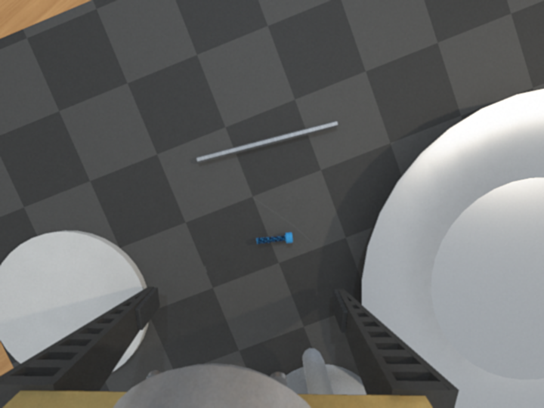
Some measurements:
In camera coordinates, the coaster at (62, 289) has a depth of 13 centimeters.
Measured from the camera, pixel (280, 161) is 13 centimeters away.
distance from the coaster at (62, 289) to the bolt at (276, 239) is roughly 13 centimeters
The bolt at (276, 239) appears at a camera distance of 13 centimeters.
